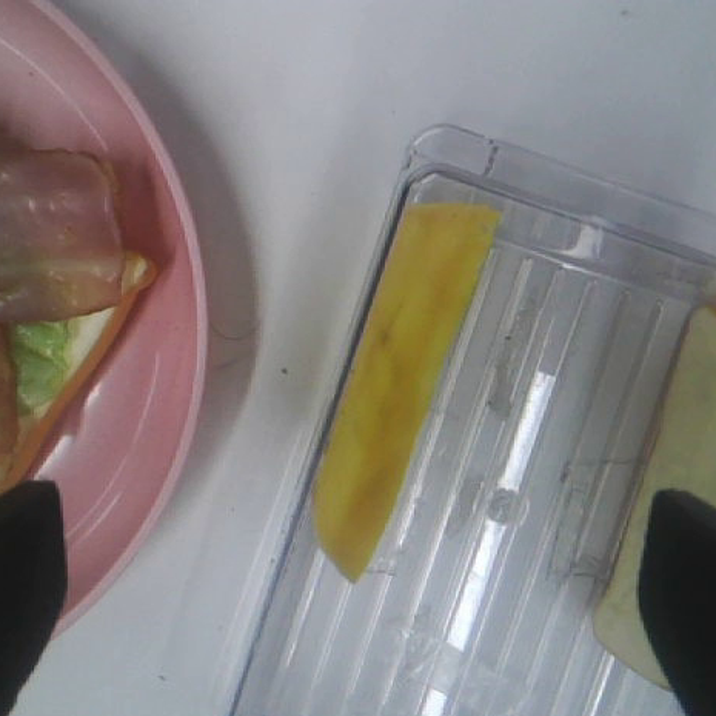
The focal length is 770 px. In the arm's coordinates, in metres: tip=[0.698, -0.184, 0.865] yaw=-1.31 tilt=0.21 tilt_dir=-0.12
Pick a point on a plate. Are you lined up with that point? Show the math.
Plate: at (10, 65)
Spot straight below the gripper: (338, 443)
Offset right in the image ≈ -0.087 m
Offset up in the image ≈ 0.089 m
Image right, in the arm's axes = (cos(yaw), sin(yaw)) = (cos(-1.31), sin(-1.31)) = (0.258, -0.966)
Image up, in the arm's axes = (-sin(yaw), cos(yaw)) = (0.966, 0.258)
Move = offset right * image right + offset up * image up = -0.087 * (0.258, -0.966) + 0.089 * (0.966, 0.258) = (0.064, 0.107) m
Goal = tip + move = (0.698, -0.184) + (0.064, 0.107) = (0.762, -0.077) m
Length of the move = sqrt(0.064^2 + 0.107^2) = 0.125 m
Lined up (within 0.02 m)? 0.125 >= 0.02, so no
